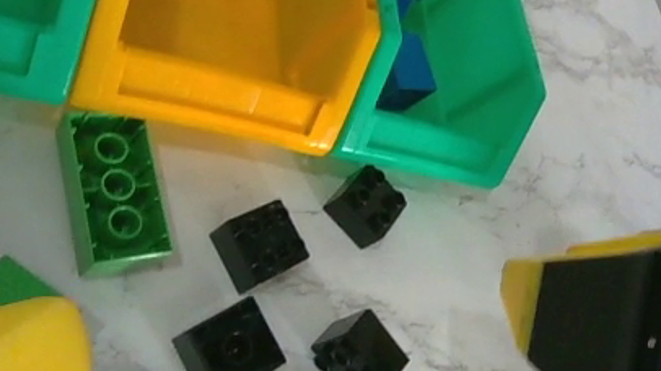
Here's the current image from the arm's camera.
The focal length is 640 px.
Dragging the green lego at x=118, y=220 to the right in the image: away from the centre or toward the centre?
=> toward the centre
Asked which side of the green lego at x=118, y=220 the blue lego at x=411, y=82 is on, which answer would be a lie, right or left?
=> left
Cropping away the lower part of the picture bit by bit, which of the green lego at x=118, y=220 or the blue lego at x=411, y=82 is the last to remain?
=> the blue lego
